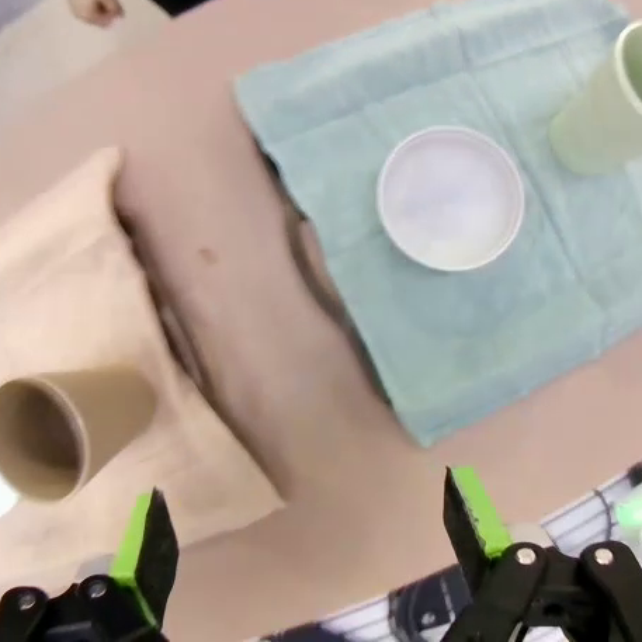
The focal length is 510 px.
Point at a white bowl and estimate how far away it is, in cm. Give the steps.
Position in the image: (450, 188)
Opposite edges: (378, 198), (523, 198)
Apparent size = 523 - 378 = 145 px
Actual size ≈ 11.6 cm
Distance from the camera = focal length * actual size / apparent size = 510 * 11.6 / 145 = 40.8 cm
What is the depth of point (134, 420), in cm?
37.2
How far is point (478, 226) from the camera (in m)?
0.400
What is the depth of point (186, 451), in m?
0.423
